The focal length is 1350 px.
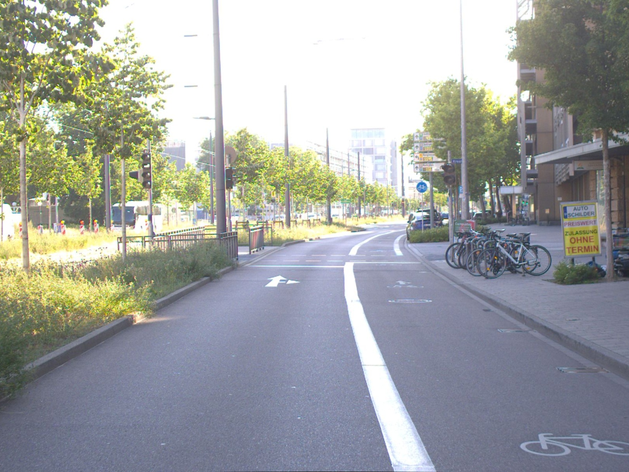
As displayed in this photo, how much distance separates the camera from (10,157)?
61.8m

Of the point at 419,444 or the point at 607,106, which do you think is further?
the point at 607,106

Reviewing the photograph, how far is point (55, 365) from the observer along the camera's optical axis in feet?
41.7

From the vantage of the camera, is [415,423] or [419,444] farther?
[415,423]

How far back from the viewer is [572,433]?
977 centimetres

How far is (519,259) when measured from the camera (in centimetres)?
3056

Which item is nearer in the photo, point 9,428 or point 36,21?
point 9,428

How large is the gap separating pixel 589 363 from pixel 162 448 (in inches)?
266

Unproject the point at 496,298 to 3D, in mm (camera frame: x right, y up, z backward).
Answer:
(3299, -1126, -24424)

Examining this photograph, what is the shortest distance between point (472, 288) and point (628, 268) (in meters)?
3.19

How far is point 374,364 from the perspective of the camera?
1406cm

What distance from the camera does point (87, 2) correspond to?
19.3m

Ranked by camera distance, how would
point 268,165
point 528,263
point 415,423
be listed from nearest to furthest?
1. point 415,423
2. point 528,263
3. point 268,165

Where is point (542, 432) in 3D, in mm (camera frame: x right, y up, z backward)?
(1637, -1399, -9665)

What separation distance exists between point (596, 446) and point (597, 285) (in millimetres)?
16353

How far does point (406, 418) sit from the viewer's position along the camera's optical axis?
10.4 m

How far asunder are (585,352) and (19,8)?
350 inches

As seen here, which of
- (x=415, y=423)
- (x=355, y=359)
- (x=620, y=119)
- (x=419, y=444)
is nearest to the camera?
(x=419, y=444)

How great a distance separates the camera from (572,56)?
26.2 m

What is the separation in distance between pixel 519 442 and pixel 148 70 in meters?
21.4

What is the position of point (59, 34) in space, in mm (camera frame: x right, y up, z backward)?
(-3651, 2866, -19270)

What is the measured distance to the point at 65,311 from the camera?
1608 cm

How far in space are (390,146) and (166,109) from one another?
45.3m
